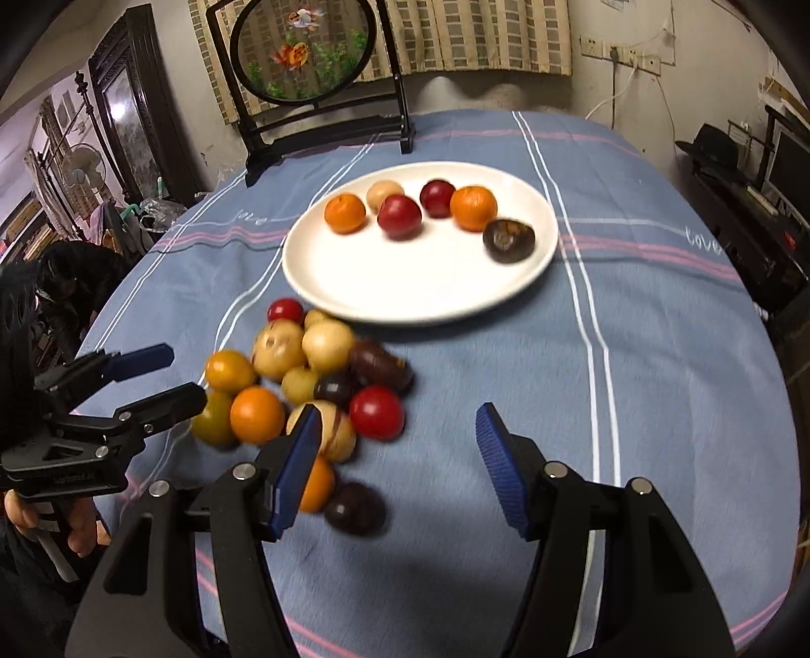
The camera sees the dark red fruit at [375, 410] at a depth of 0.17 m.
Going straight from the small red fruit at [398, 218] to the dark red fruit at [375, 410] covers 0.19 m.
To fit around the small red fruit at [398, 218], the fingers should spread 0.04 m.
